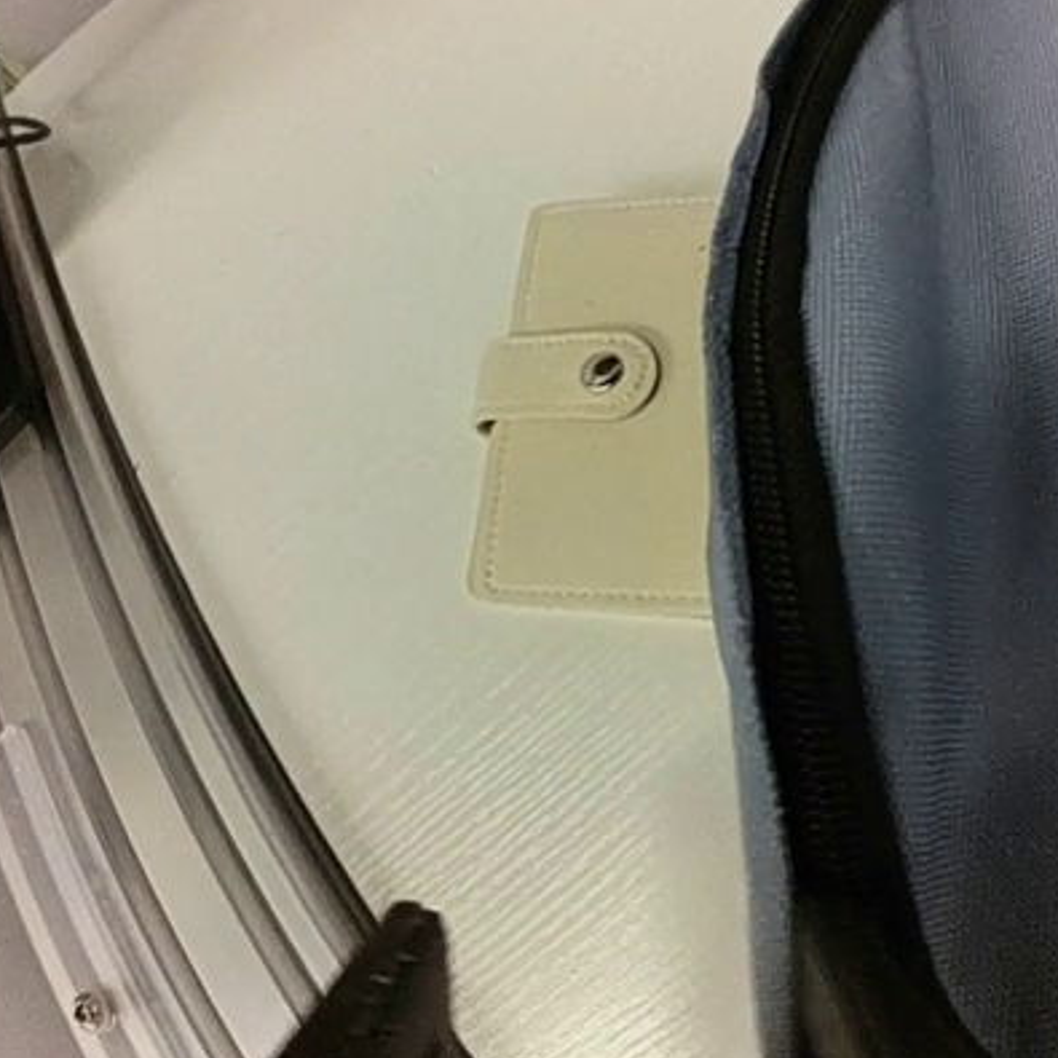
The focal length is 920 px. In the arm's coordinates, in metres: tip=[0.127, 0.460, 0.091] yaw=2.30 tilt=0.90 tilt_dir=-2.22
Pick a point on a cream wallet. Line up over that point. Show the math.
Cream wallet: at (579, 445)
Spot straight below the gripper: (746, 898)
Error right in the picture ≈ -0.032 m
Error up in the picture ≈ 0.099 m
Picture right, in the arm's axes = (cos(yaw), sin(yaw)) = (cos(2.30), sin(2.30)) = (-0.666, 0.746)
Picture up, in the arm's axes = (-sin(yaw), cos(yaw)) = (-0.746, -0.666)
Move = error right × picture right + error up × picture up = -0.032 × (-0.666, 0.746) + 0.099 × (-0.746, -0.666) = (-0.053, -0.090) m
New position = tip + move = (0.127, 0.460) + (-0.053, -0.090) = (0.074, 0.370) m
Length of the move = √((-0.053)² + (-0.090)²) = 0.104 m
Lined up already (within 0.02 m)? 0.104 ≥ 0.02, so no
